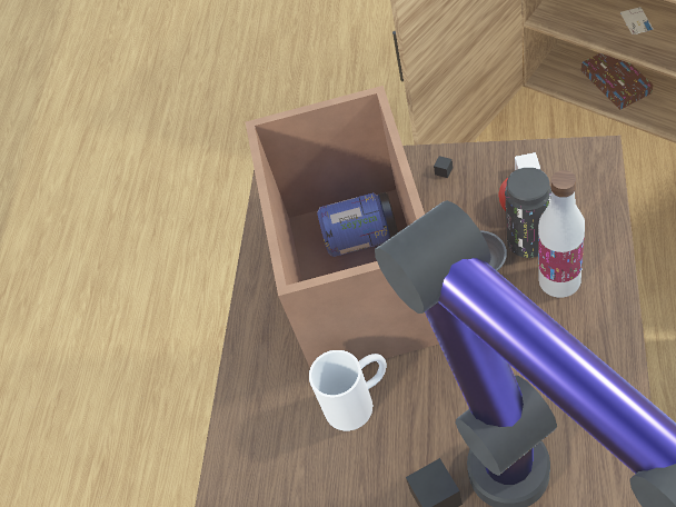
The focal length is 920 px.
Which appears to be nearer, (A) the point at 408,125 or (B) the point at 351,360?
(B) the point at 351,360

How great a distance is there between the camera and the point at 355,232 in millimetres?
1347

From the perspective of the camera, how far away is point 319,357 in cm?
119.3

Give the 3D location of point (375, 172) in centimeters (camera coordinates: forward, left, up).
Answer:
(141.6, -5.7, 12.4)

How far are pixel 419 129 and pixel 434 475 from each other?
45.48 inches

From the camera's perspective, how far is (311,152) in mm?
1353

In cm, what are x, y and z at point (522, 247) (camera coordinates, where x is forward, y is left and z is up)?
(132.0, -26.7, 0.9)

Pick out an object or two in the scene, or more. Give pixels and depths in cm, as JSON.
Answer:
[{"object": "bottle", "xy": [562, 239], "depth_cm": 118.4}, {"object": "jar", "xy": [357, 224], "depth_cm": 134.5}, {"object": "block", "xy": [443, 167], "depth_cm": 144.1}, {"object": "mug", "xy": [338, 379], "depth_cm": 125.4}]

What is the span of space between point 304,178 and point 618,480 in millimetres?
624

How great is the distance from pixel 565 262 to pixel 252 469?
1.650 feet

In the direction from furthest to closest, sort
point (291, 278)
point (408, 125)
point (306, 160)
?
point (408, 125) > point (306, 160) > point (291, 278)

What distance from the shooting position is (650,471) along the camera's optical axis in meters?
0.819

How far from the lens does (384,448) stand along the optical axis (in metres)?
1.217

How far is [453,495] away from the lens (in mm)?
1116

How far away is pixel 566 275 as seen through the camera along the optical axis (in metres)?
1.250

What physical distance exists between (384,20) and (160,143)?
2.462ft

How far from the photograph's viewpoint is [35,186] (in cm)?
258.4

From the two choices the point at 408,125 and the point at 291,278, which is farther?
the point at 408,125
